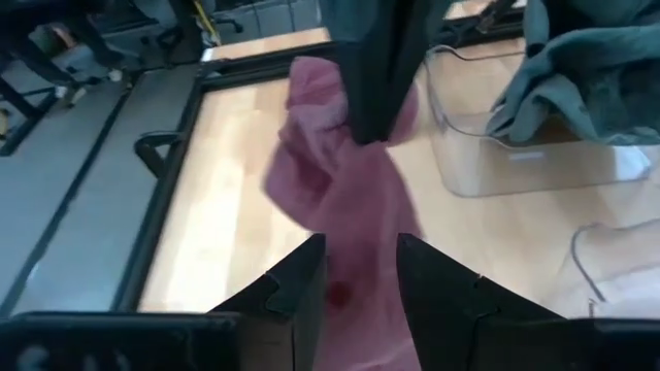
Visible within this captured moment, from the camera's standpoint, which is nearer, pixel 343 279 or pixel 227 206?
pixel 343 279

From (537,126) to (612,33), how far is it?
8.4 cm

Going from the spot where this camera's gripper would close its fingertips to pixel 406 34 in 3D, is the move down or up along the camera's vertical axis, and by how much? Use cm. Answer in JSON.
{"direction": "up", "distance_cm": 6.8}

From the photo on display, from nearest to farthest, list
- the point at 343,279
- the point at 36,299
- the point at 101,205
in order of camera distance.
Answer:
the point at 343,279 < the point at 36,299 < the point at 101,205

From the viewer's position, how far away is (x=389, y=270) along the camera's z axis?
0.119 metres

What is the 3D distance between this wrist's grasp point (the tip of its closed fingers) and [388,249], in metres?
0.014

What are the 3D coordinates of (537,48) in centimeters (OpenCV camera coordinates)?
(18.4, -12.5, 29.6)

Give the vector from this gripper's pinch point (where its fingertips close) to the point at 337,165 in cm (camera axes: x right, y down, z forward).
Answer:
(-0.8, -2.8, 2.1)

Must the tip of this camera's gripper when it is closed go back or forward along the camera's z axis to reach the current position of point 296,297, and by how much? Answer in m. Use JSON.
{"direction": "back", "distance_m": 0.047}

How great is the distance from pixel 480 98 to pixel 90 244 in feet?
5.769

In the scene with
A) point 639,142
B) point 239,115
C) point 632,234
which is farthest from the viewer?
point 239,115

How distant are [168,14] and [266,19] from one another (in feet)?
3.235

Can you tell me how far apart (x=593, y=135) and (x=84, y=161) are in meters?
2.403

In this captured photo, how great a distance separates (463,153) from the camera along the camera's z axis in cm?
43.5

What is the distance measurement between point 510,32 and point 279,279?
661 millimetres

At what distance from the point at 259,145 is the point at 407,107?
22.6cm

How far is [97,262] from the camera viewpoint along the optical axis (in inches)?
57.84

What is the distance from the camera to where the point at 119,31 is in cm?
257.7

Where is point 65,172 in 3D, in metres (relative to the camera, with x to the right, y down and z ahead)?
(-1.559, -0.093, 1.921)

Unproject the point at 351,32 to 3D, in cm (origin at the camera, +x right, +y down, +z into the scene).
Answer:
(0.6, -4.9, 10.4)

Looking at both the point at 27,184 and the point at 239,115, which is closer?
the point at 239,115

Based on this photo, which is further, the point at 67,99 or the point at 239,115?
the point at 67,99

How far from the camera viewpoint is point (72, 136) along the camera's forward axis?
2154 mm

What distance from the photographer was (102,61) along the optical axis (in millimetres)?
2330

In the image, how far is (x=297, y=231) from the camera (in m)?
0.400

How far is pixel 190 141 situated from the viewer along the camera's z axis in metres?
0.540

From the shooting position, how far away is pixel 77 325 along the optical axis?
35mm
